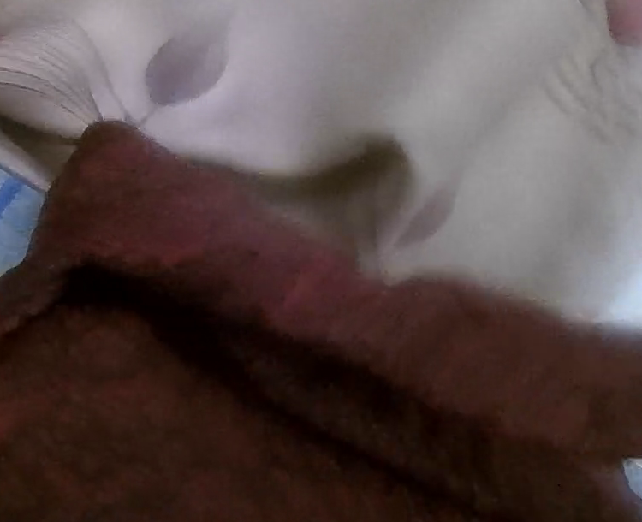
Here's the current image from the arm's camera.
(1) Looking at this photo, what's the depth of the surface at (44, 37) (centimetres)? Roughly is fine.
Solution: 39cm
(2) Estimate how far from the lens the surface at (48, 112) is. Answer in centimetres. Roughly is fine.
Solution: 38cm
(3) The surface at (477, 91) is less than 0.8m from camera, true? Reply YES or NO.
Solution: YES
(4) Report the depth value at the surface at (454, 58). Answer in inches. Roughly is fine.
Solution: 15in
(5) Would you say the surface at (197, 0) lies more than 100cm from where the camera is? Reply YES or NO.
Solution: NO
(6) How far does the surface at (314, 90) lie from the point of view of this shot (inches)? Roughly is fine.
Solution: 17in
